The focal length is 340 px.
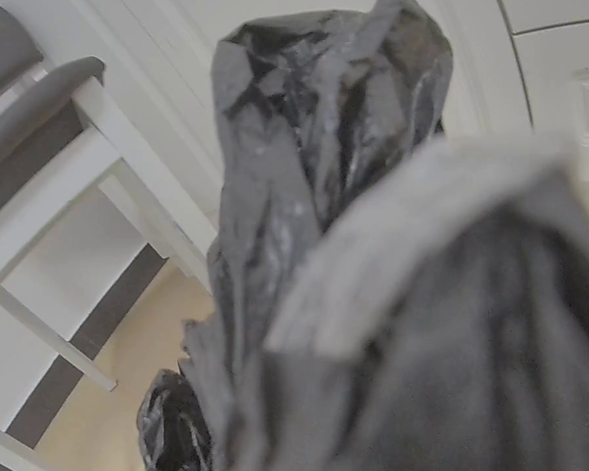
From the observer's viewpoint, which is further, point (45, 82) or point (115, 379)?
point (115, 379)

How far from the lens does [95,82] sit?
0.834 feet

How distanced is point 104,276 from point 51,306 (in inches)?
6.96

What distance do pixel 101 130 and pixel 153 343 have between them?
0.572 meters

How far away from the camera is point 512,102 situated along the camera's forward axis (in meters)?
0.357

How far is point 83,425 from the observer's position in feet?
1.858

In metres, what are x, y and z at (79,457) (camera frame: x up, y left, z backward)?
(-0.425, 0.426, -0.487)

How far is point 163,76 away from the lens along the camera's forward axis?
1.615 ft

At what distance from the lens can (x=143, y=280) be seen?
0.966 meters

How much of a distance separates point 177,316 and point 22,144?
578 millimetres

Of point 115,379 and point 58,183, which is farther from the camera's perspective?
point 115,379

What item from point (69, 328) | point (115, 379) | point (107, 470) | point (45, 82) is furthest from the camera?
point (69, 328)

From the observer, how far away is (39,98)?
0.216m

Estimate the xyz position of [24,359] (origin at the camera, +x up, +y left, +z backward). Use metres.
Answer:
(-0.277, 0.676, -0.642)

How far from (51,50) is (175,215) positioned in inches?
19.42

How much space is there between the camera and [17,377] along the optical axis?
0.614 m

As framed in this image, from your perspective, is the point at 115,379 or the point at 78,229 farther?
the point at 78,229

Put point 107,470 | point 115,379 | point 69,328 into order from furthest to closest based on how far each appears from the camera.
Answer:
point 69,328 → point 115,379 → point 107,470

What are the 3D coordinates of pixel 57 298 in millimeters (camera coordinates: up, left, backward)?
(-139, 627, -756)

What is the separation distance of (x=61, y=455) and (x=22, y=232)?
0.608m

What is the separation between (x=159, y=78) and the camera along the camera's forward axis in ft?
1.632

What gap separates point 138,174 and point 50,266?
70.3 centimetres

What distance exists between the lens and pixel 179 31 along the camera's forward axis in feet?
1.433
